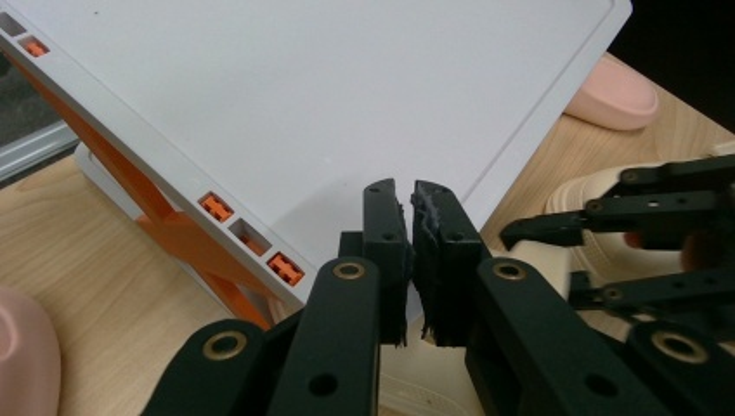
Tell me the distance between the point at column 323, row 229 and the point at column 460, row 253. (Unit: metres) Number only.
0.045
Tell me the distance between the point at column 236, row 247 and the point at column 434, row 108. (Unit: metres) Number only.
0.086
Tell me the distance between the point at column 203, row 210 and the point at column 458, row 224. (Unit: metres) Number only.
0.068
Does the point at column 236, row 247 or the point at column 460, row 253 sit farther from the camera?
point at column 236, row 247
